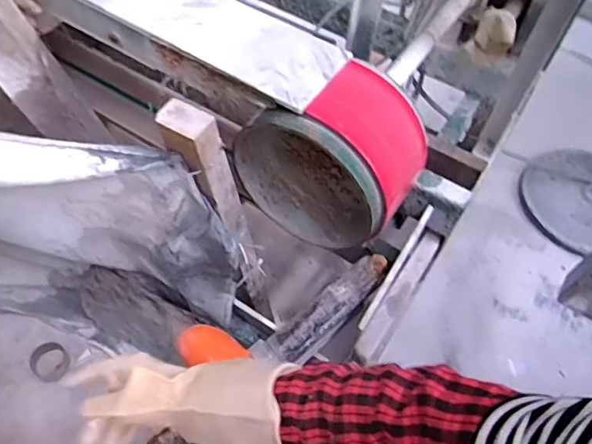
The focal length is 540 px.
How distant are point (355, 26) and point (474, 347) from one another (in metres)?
0.84

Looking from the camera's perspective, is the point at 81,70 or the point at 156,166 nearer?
the point at 156,166

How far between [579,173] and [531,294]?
1.510 feet

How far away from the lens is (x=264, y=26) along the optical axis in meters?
0.85

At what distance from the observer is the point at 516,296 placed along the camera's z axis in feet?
4.78

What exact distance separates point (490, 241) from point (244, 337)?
81.6cm

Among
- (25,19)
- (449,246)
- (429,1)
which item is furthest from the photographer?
(449,246)

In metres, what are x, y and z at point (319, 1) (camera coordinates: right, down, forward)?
(0.061, -0.582, 1.417)

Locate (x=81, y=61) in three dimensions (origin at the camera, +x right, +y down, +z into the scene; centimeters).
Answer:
(-47.6, -35.6, 118.3)

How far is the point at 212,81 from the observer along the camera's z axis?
0.80 metres

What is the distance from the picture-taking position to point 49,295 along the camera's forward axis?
4.415ft

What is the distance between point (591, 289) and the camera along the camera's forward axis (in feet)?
2.81

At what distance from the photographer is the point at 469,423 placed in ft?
1.11

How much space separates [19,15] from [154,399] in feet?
2.35

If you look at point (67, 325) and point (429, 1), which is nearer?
point (429, 1)

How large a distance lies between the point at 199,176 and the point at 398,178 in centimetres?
30.4

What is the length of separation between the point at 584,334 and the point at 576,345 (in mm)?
37

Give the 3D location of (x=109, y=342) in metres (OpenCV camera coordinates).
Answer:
(-0.461, 0.299, 1.318)

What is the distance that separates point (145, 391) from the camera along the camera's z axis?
50.0 centimetres

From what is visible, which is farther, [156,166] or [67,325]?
[67,325]

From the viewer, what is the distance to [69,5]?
0.88 metres

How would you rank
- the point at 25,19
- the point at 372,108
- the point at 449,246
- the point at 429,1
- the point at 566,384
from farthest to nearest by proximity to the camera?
the point at 449,246 > the point at 566,384 > the point at 429,1 > the point at 25,19 > the point at 372,108

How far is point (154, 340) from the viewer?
49.50 inches
